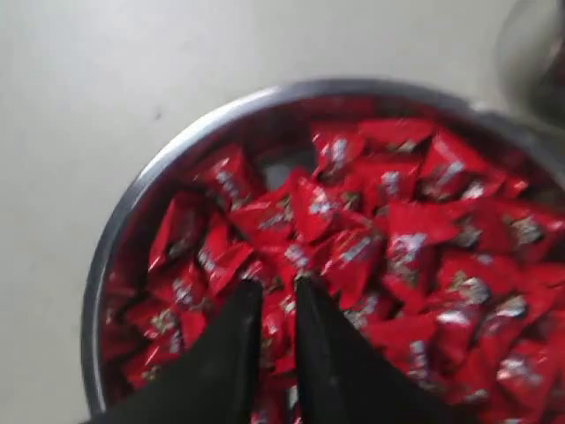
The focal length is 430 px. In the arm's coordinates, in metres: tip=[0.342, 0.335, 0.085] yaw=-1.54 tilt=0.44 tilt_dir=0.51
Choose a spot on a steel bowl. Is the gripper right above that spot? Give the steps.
Steel bowl: pixel (269, 119)
Where the gripper would land: (311, 273)
Gap right in the picture ≈ -0.021 m
Gap up in the picture ≈ 0.069 m
Picture right, in the arm's axes = (cos(yaw), sin(yaw)) = (cos(-1.54), sin(-1.54)) = (0.031, -1.000)
Picture up, in the arm's axes = (-sin(yaw), cos(yaw)) = (1.000, 0.031)
Move = gap right * picture right + gap up * picture up = -0.021 * (0.031, -1.000) + 0.069 * (1.000, 0.031) = (0.068, 0.023) m
New position = tip + move = (0.342, 0.335) + (0.068, 0.023) = (0.410, 0.358) m
Distance to move = sqrt(0.068^2 + 0.023^2) = 0.072 m
Lined up (within 0.02 m)? 0.072 >= 0.02, so no
